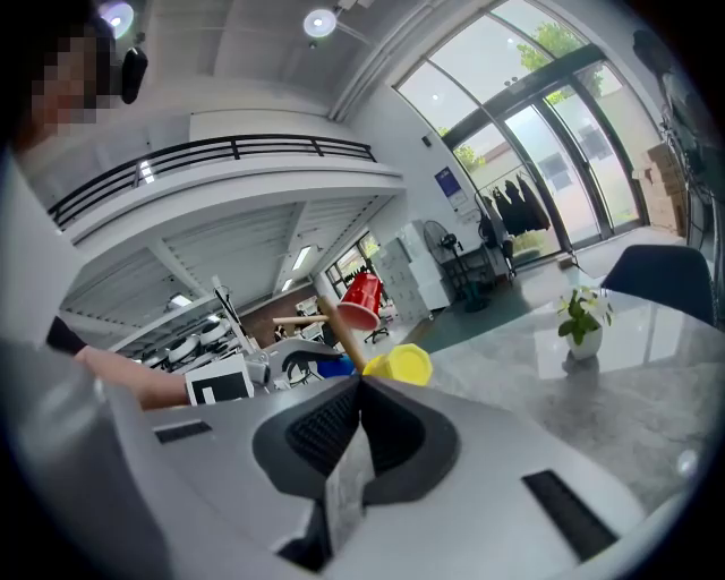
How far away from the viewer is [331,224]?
3697 millimetres

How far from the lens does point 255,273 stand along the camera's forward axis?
3693 millimetres

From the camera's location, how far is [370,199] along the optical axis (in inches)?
137.47

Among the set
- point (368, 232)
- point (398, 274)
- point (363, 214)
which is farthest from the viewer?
point (368, 232)

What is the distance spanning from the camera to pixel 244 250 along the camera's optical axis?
261.9 centimetres

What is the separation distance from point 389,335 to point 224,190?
12.012 ft

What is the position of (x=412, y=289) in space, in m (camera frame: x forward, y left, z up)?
(3.338, -0.928, 0.045)

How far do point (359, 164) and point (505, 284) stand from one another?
2.965 m

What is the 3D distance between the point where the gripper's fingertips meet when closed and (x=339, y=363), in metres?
0.161

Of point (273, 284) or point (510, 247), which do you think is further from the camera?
point (273, 284)

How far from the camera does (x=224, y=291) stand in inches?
47.10

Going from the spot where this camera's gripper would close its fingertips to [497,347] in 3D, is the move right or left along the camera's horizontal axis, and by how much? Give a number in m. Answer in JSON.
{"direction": "right", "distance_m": 0.377}

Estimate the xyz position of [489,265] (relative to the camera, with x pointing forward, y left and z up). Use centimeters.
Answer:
(246.6, -205.9, 43.6)

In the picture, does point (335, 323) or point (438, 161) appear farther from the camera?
point (438, 161)

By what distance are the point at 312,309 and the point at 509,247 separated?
5.051 m

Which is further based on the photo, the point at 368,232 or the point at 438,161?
the point at 368,232

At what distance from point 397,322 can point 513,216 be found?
3263 millimetres

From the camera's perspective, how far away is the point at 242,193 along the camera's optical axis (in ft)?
4.362

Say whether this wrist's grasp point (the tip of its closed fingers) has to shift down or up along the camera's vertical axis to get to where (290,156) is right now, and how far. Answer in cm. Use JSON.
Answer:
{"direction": "up", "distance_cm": 166.8}

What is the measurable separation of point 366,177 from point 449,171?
1400 millimetres

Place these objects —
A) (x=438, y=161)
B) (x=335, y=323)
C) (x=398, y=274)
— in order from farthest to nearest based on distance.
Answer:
1. (x=398, y=274)
2. (x=438, y=161)
3. (x=335, y=323)

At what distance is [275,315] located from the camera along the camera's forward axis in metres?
4.704

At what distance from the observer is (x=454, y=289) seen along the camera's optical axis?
2.918m

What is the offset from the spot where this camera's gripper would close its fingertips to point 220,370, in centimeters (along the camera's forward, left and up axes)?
(2.2, 13.7, -2.5)

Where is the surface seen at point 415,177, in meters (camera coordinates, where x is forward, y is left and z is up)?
(2.782, -0.911, 2.151)

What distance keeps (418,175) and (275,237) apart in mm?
2893

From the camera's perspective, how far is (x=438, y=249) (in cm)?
294.8
